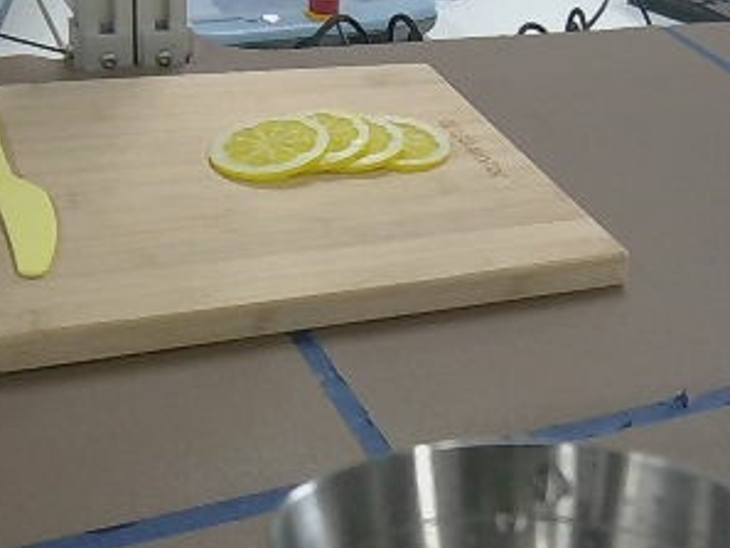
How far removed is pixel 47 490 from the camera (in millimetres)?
385

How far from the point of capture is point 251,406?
429 millimetres

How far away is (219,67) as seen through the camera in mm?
688

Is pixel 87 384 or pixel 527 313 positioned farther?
pixel 527 313

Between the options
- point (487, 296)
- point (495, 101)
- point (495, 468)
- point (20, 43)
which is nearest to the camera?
point (495, 468)

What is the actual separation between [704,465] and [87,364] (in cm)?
23.7

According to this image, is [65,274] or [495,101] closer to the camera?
[65,274]

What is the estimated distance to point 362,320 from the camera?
0.48m

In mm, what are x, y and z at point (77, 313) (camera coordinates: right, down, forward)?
(-109, 15, 441)

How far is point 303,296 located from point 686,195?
25.5 cm

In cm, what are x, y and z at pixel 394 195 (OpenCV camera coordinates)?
(1.4, -3.8, 54.6)

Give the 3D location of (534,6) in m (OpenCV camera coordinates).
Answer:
(0.178, -0.282, 1.200)

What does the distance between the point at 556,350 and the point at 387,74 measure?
0.26 metres

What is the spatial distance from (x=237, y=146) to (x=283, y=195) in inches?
1.85

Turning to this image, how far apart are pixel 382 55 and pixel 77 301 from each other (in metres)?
0.36

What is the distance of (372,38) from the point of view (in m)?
1.03

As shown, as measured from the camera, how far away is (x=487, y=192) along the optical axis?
21.95 inches

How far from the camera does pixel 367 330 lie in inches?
18.82

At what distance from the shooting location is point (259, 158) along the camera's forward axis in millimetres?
553

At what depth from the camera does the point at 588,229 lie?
53.5cm

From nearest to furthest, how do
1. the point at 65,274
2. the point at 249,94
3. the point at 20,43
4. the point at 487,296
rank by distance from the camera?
the point at 65,274 < the point at 487,296 < the point at 249,94 < the point at 20,43

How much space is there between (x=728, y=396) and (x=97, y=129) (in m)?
0.33

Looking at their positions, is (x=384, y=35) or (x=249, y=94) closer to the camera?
(x=249, y=94)
